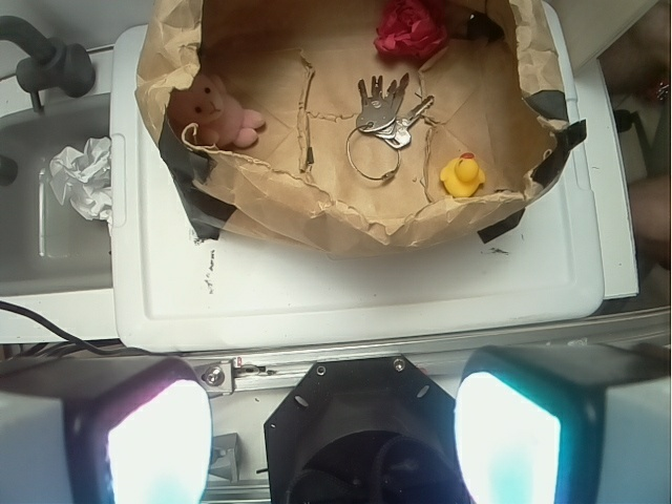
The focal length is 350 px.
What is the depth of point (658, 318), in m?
0.278
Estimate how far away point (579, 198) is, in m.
0.281
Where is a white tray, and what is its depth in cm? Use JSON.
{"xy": [234, 291], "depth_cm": 28.9}
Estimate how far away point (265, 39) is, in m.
0.296
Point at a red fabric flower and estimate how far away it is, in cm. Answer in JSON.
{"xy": [412, 30], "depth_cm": 24.8}
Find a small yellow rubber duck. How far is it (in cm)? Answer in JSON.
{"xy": [463, 175], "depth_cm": 26.6}
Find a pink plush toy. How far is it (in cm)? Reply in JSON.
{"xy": [204, 104], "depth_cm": 24.6}
